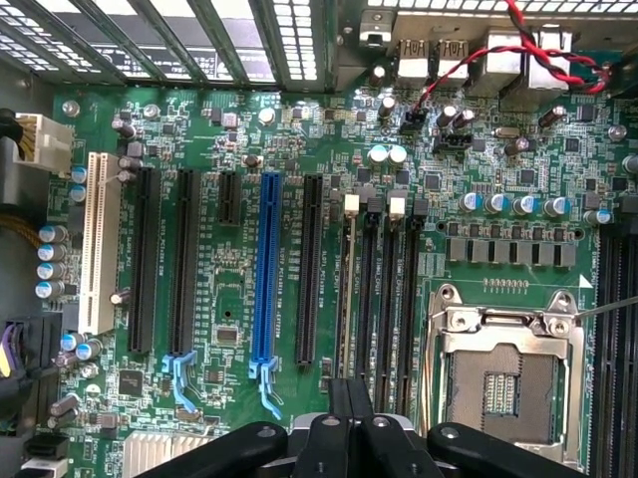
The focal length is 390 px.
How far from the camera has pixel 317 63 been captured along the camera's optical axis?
165mm

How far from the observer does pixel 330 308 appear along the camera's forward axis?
0.19 metres

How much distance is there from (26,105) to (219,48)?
110mm

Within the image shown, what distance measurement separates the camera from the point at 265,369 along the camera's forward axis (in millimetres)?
180

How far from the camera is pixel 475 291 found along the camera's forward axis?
0.19 metres

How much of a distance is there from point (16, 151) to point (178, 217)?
0.247 feet

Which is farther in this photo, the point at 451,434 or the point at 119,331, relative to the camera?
the point at 119,331

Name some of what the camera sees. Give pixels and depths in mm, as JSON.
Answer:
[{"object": "CPU socket", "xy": [502, 372], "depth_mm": 188}]

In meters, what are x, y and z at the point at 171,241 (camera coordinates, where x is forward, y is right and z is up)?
(0.196, -0.073, 0.001)

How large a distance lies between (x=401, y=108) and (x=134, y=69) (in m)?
0.13

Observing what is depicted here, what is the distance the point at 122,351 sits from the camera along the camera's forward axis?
197mm

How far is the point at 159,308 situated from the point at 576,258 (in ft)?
0.68

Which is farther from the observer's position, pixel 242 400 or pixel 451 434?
pixel 242 400

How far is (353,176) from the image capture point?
195 millimetres

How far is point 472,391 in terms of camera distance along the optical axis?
0.618 feet

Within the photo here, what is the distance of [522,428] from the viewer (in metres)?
0.19

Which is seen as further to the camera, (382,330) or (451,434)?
(382,330)

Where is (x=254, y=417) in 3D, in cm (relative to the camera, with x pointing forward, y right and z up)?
(19.4, -3.2, -8.7)
